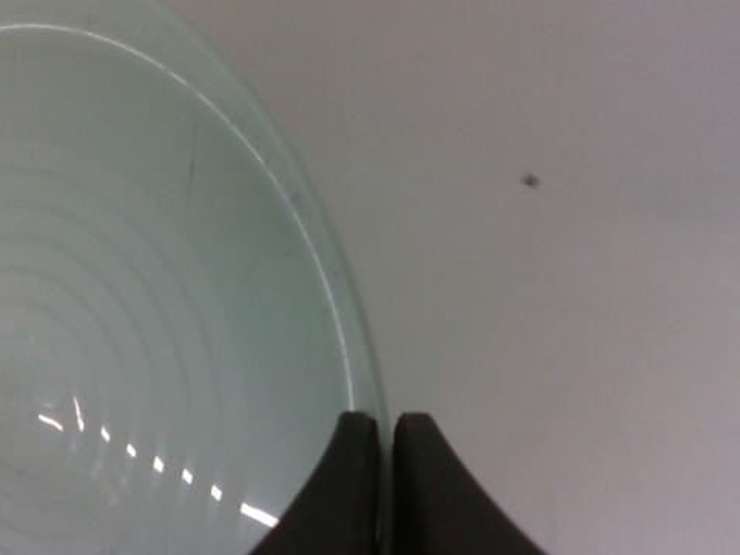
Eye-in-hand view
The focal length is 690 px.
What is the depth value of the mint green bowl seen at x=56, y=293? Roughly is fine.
Depth: 14 cm.
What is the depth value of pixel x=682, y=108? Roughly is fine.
Depth: 17 cm.
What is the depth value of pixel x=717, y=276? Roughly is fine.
Depth: 16 cm.
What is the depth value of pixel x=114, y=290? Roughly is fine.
Depth: 14 cm.
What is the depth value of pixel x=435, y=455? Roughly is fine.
Depth: 10 cm.
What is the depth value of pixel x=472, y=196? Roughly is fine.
Depth: 17 cm.
